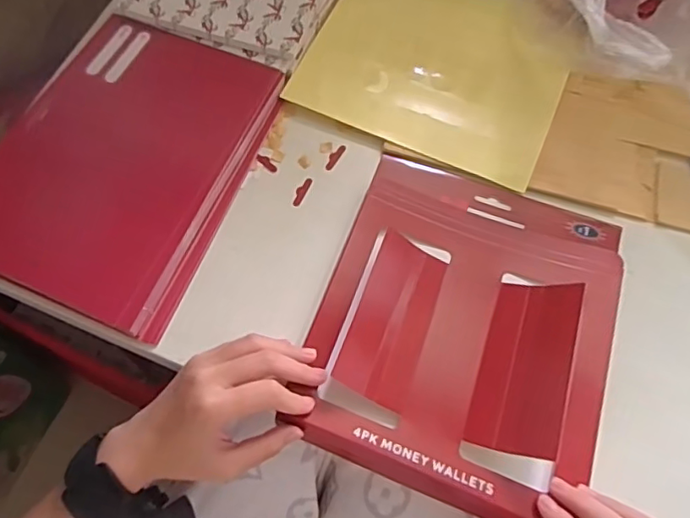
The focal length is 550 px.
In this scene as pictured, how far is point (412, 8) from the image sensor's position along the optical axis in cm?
55.8

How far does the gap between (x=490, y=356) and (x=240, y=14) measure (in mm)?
361

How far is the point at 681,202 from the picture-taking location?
48.4 cm

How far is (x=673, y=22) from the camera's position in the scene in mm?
488

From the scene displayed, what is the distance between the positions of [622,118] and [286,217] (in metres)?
0.304

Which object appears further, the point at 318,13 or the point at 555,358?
the point at 318,13

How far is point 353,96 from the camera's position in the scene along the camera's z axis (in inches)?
19.99

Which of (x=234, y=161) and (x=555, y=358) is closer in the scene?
(x=555, y=358)

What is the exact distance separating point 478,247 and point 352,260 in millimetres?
101

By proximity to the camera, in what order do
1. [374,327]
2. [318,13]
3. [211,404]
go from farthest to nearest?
[318,13]
[374,327]
[211,404]

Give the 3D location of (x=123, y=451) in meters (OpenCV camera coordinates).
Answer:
(-0.146, 0.127, 0.347)

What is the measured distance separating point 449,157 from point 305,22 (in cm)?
17.7

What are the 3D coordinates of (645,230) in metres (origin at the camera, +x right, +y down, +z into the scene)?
(0.232, -0.022, 0.475)

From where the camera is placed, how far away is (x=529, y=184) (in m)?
0.478

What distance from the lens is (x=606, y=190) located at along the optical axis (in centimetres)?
48.3

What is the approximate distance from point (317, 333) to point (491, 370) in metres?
0.122

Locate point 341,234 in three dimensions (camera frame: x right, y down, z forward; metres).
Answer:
(-0.005, -0.019, 0.440)

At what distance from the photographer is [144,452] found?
1.119ft

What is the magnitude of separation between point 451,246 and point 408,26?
0.778 ft

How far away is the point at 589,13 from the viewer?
42.4 cm

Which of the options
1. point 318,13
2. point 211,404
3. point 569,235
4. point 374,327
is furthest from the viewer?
point 318,13

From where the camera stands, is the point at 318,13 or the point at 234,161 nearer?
the point at 234,161

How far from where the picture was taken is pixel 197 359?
0.363m
